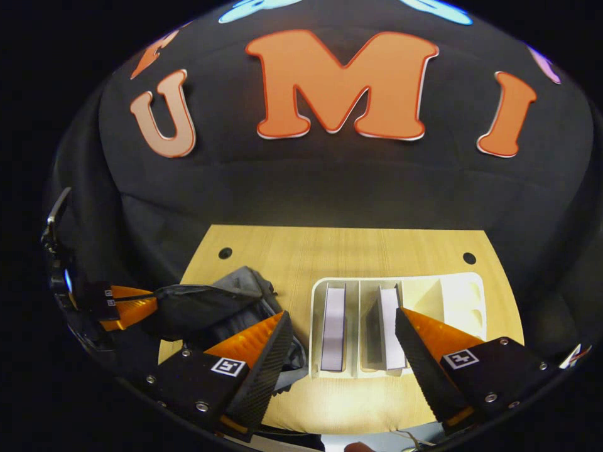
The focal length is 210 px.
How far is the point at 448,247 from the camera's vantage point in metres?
0.540

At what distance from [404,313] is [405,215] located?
53.9 centimetres

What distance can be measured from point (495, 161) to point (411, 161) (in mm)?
266

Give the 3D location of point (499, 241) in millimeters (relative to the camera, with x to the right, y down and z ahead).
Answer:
(871, 72, 563)

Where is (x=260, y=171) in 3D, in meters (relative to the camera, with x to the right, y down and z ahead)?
(-0.117, -0.168, 0.529)

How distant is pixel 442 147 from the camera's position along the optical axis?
13.86 inches

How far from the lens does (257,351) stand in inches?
3.52

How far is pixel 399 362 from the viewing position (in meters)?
0.183

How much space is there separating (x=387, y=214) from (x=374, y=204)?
6.7 centimetres

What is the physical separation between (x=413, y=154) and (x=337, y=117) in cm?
20.3

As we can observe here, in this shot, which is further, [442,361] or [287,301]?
[287,301]

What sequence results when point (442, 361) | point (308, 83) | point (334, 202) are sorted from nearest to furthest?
1. point (442, 361)
2. point (308, 83)
3. point (334, 202)

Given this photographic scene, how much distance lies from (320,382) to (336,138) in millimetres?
643

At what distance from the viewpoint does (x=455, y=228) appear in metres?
0.577

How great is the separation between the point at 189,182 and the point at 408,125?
677mm

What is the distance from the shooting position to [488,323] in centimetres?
30.9

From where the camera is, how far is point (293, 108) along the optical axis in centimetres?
35.1

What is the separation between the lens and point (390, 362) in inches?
7.35

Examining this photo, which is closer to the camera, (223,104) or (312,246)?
(223,104)

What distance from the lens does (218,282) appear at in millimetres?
551

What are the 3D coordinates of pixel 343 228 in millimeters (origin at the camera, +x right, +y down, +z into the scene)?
(145, 11, 690)

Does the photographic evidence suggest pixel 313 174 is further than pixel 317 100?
Yes

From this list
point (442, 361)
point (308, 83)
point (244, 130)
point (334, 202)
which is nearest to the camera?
point (442, 361)
